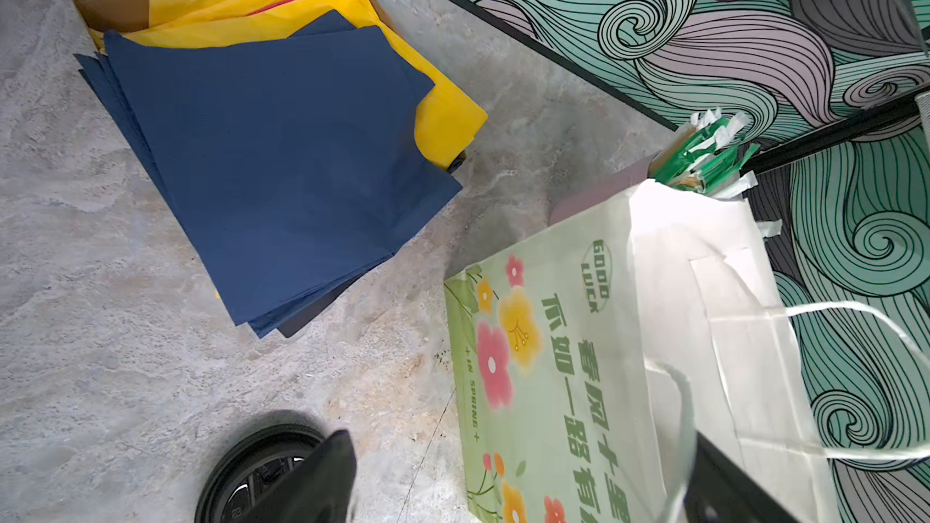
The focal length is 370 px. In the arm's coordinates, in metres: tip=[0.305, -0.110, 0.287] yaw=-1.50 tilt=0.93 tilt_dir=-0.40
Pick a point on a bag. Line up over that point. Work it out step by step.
Bag: at (629, 307)
Where the gripper would land: (344, 392)
Error right in the picture ≈ 0.078 m
Error up in the picture ≈ 0.042 m
Picture right, in the arm's axes = (cos(yaw), sin(yaw)) = (cos(-1.50), sin(-1.50)) = (0.071, -0.997)
Picture up, in the arm's axes = (-sin(yaw), cos(yaw)) = (0.997, 0.071)
Move = error right × picture right + error up × picture up = 0.078 × (0.071, -0.997) + 0.042 × (0.997, 0.071) = (0.047, -0.075) m
Target = tip + move = (0.305, -0.110) + (0.047, -0.075) = (0.352, -0.185) m
Length of the move = √(0.047² + (-0.075)²) = 0.089 m
Lined up before the move (within 0.02 m)? 0.089 ≥ 0.02, so no
